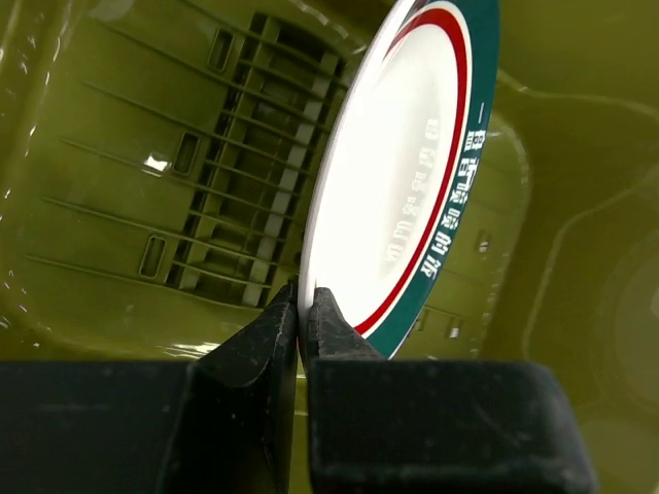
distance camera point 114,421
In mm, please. approximately 31mm
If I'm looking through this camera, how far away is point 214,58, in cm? approximately 23.9cm
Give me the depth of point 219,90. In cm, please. approximately 24.3cm
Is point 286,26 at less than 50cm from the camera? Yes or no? yes
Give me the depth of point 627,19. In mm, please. approximately 196mm
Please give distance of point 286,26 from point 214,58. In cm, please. approximately 5.0cm
